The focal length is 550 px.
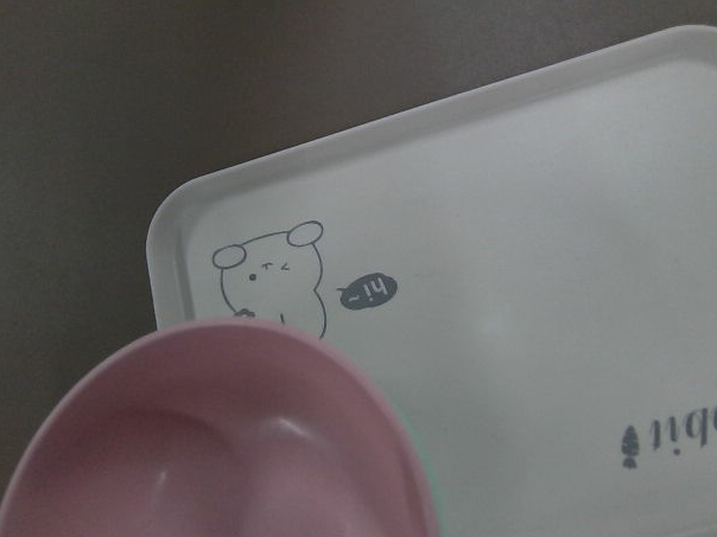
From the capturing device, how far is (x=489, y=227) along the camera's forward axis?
10.25 inches

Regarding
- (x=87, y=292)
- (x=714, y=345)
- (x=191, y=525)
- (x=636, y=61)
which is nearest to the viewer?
(x=191, y=525)

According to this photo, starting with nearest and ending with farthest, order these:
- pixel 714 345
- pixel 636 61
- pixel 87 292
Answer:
pixel 714 345
pixel 636 61
pixel 87 292

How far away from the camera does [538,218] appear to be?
0.843 feet

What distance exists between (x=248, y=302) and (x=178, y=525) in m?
0.11

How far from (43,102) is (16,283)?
0.11 meters

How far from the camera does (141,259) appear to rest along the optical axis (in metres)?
0.29

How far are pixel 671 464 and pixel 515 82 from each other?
0.19 m

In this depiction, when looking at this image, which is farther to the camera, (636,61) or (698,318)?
(636,61)

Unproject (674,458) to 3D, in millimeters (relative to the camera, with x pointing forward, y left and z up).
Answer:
(224, -131, -79)

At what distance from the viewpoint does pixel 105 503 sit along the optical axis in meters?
0.20

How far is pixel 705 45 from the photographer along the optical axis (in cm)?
25.7

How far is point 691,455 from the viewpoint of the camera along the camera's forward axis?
22.3 centimetres

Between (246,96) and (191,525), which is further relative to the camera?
(246,96)

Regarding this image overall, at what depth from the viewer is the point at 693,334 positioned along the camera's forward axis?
0.23 metres

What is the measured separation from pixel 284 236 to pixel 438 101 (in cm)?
10.4

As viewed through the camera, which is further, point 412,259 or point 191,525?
point 412,259

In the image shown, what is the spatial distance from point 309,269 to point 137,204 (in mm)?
106

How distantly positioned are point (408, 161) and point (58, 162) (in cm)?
20.1

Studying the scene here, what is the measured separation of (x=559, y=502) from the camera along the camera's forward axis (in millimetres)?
229

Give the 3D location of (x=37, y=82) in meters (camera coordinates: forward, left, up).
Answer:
(0.331, 0.192, 0.112)

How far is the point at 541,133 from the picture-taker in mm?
266

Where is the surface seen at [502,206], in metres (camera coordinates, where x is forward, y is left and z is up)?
(0.261, -0.069, 0.029)
